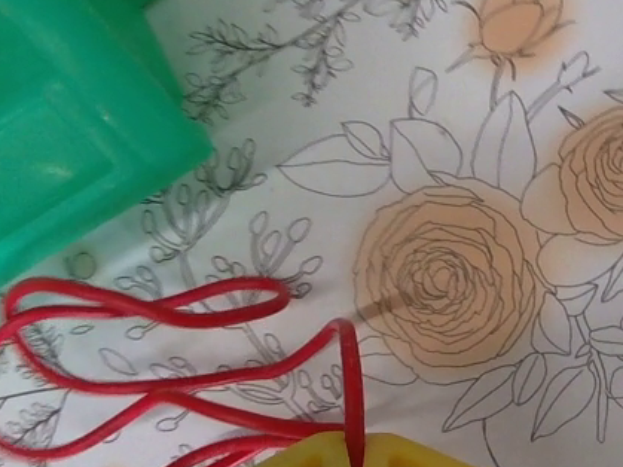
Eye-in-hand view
- Please report the distance between the lens and the point at (119, 269). Use mm. Tell me briefly.
- From where the picture was taken, the point at (119, 269) is about 145 millimetres away.
- Please report the distance between the lens and the point at (329, 446). Use mm. Tell me briefly.
- From where the picture was taken, the point at (329, 446) is about 84 millimetres away.
- Please report the distance between the lens and the point at (222, 26). Use mm. Tell me briefly.
- From where the picture was taken, the point at (222, 26) is about 140 millimetres away.
- Please report the distance between the lens and the point at (137, 225). Use mm. Tell me briefly.
- From where the picture was taken, the point at (137, 225) is about 144 millimetres away.
- Please report the distance between the lens and the point at (51, 311). Use mm. Tell me briefly.
- From where the picture was taken, the point at (51, 311) is about 146 millimetres away.
- Please report the distance between the lens and the point at (478, 339). Use mm. Tell me briefly.
- From where the picture was taken, the point at (478, 339) is about 116 millimetres away.
- How far is the point at (463, 61) from where the picture was taken, in mm? Tell me briefly.
- In this image, the depth of the point at (463, 61) is roughly 121 millimetres.
- Using depth, how far is the point at (137, 225) from the point at (329, 446), in mm? Tell me briefly.
- Straight-line distance, the point at (137, 225) to the point at (329, 446): 82 millimetres.
